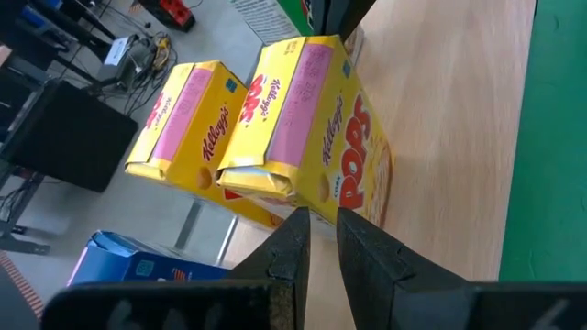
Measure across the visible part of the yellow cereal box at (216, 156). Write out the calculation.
True size: about 7.0 cm
Edges: (201, 196), (244, 87)
Size in pixels = sqrt((244 - 201)^2 + (196 - 87)^2) = 117 px
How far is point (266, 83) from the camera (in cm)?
12.4
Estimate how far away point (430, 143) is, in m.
0.212
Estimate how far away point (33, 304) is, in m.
1.918
